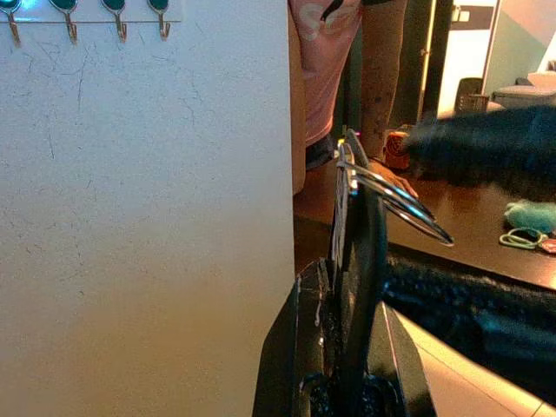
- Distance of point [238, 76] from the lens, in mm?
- Roughly 419 mm.
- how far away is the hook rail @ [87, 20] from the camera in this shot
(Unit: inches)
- Roughly 12.1 in.
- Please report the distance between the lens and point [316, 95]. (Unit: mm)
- Roughly 799 mm.
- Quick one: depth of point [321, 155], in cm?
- Roughly 89.4 cm.
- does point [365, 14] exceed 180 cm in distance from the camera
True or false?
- False.
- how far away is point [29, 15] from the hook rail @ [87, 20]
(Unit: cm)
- Roughly 4.1 cm.
